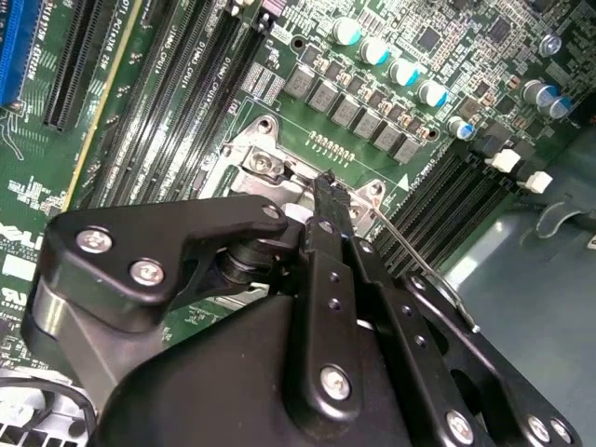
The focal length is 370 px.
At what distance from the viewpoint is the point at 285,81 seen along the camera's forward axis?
13.8cm

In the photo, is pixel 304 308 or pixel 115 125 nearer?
pixel 304 308

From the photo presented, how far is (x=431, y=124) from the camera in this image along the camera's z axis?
151mm

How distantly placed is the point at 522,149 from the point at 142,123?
0.507 feet

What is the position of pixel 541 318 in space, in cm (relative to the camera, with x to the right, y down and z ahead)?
(9.8, 3.8, 14.5)

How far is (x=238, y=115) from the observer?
0.14 metres

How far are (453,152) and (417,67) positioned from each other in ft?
0.13

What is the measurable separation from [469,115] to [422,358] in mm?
109

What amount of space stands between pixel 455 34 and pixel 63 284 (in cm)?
14.6

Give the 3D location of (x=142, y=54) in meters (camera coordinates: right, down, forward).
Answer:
(-0.054, -0.059, 0.129)

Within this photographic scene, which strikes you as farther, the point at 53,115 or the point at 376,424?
the point at 53,115

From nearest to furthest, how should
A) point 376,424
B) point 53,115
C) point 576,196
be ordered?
point 376,424 → point 53,115 → point 576,196

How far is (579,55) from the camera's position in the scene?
0.465 ft

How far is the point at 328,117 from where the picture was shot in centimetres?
14.5

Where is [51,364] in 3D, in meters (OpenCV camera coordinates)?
(-0.051, 0.030, 0.076)

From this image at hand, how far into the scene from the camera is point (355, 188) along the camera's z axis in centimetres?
16.3

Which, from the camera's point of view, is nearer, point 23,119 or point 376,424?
point 376,424

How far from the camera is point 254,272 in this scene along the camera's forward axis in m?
0.11

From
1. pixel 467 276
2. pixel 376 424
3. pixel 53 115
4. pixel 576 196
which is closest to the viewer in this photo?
pixel 376 424

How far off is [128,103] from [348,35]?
3.28 inches

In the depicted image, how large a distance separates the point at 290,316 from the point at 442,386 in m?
0.03

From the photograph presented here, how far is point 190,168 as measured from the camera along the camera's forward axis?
151 mm

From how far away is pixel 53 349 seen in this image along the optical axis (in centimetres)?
7.3
